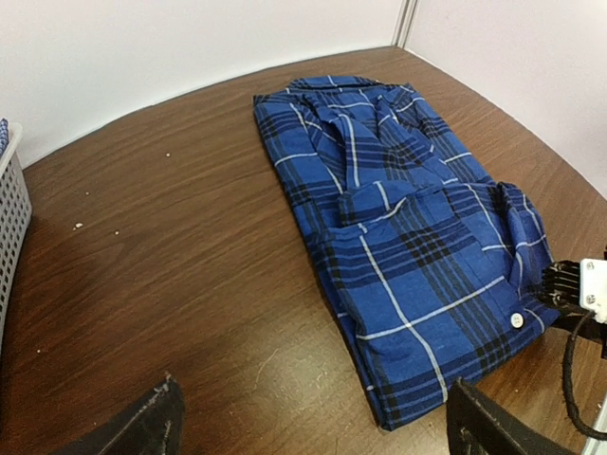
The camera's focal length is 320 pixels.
Toward the white button, the fabric @ [431, 251] must move in the image in this vertical direction: down.
Direction to move the gripper sideways, toward the fabric @ [431, 251]: right.
To line the white button up with the gripper, the robot's other arm would have to move it in this image to the left.
